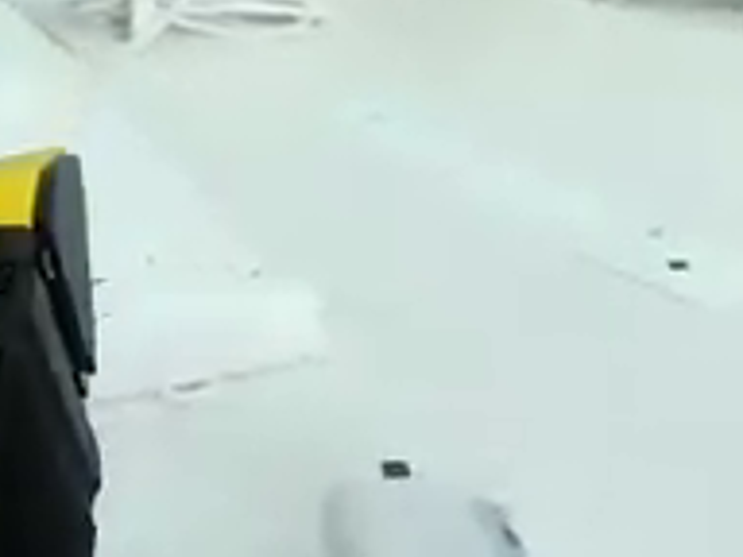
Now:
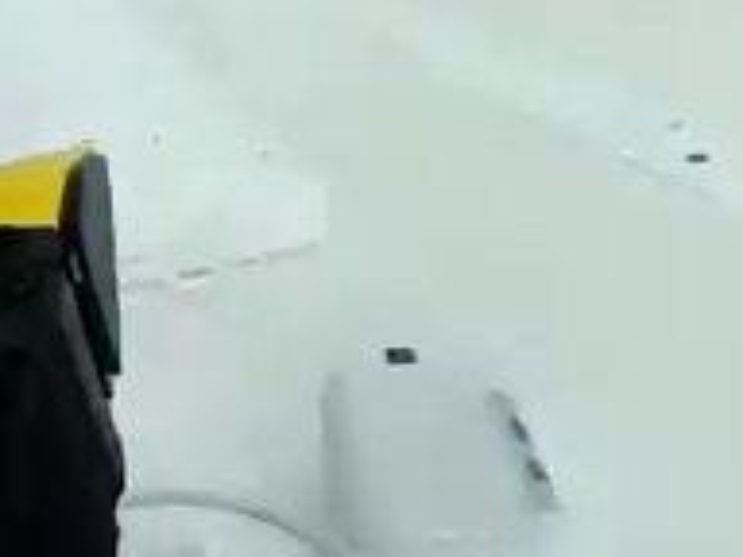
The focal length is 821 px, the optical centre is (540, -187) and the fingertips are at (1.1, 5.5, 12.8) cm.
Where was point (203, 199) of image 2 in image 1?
[195, 311]
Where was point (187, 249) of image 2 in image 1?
[182, 361]
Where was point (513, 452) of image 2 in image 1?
out of view
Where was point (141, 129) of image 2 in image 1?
[131, 245]
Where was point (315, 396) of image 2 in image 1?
[314, 509]
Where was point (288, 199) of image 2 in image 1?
[280, 309]
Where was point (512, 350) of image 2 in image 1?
[505, 459]
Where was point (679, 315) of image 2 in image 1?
[664, 420]
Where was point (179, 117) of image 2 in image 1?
[168, 231]
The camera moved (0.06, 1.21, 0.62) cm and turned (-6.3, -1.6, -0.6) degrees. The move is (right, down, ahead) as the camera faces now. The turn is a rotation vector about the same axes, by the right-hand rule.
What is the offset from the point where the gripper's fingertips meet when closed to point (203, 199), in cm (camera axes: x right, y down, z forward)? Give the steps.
Match in image 1: (195, 311)
Lens distortion: too large to triangulate
Estimated depth ≈ 18.9 cm
Right of the camera ≈ -9.0 cm
Down from the camera ≈ 10.4 cm
Offset = (right, down, depth) - fingertips = (-9.0, 10.4, 18.9) - (1.1, 5.5, 12.8) = (-10.1, 4.9, 6.1) cm
If I closed now, would that point be between the fingertips? no
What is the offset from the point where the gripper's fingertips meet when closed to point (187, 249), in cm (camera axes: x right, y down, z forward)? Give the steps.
Match in image 1: (182, 361)
Lens distortion: too large to triangulate
Estimated depth ≈ 18.4 cm
Right of the camera ≈ -9.5 cm
Down from the camera ≈ 11.8 cm
Offset = (right, down, depth) - fingertips = (-9.5, 11.8, 18.4) - (1.1, 5.5, 12.8) = (-10.6, 6.3, 5.6) cm
If I closed now, would that point be between the fingertips? no
